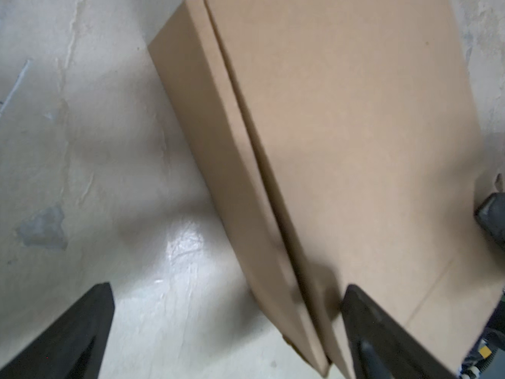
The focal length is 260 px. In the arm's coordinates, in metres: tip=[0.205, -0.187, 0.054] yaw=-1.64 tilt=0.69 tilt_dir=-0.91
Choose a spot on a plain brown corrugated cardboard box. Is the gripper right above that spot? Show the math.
Plain brown corrugated cardboard box: at (306, 56)
Spot straight below the gripper: (184, 256)
Gap right in the image ~ 0.026 m
Gap up in the image ~ 0.083 m
Image right, in the arm's axes = (cos(yaw), sin(yaw)) = (cos(-1.64), sin(-1.64)) = (-0.069, -0.998)
Image up, in the arm's axes = (-sin(yaw), cos(yaw)) = (0.998, -0.069)
Move = gap right * image right + gap up * image up = 0.026 * (-0.069, -0.998) + 0.083 * (0.998, -0.069) = (0.081, -0.032) m
New position = tip + move = (0.205, -0.187) + (0.081, -0.032) = (0.286, -0.219) m
Length of the move = sqrt(0.081**2 + (-0.032)**2) = 0.087 m
Lined up (within 0.02 m)? 0.087 >= 0.02, so no
